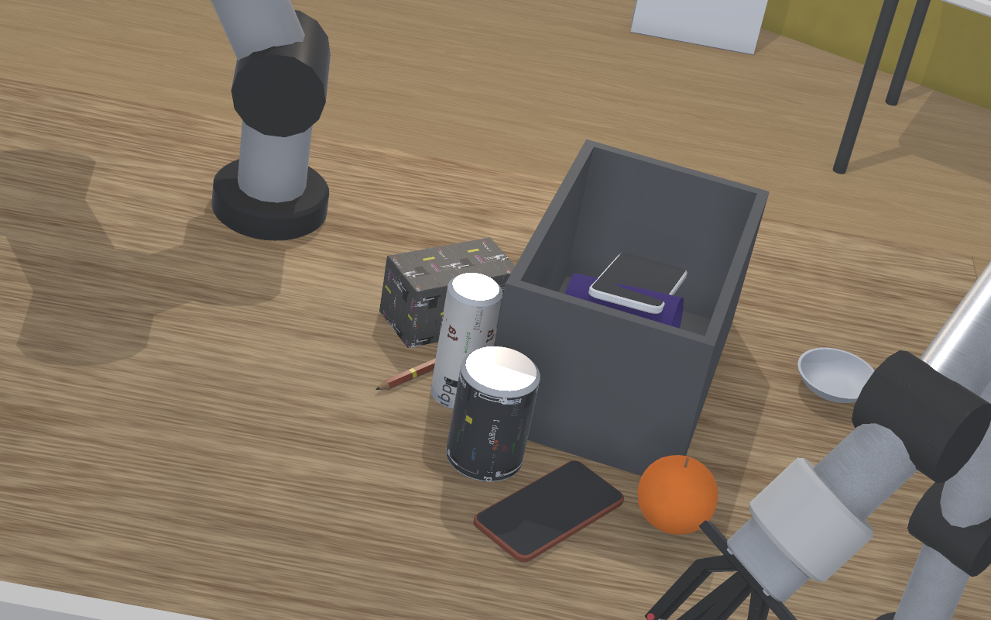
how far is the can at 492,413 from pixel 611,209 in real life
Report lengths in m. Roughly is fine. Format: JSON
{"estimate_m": 0.4}
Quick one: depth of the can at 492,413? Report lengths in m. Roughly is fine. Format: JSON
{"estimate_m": 1.6}
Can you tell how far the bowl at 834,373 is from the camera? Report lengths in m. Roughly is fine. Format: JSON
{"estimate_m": 1.9}
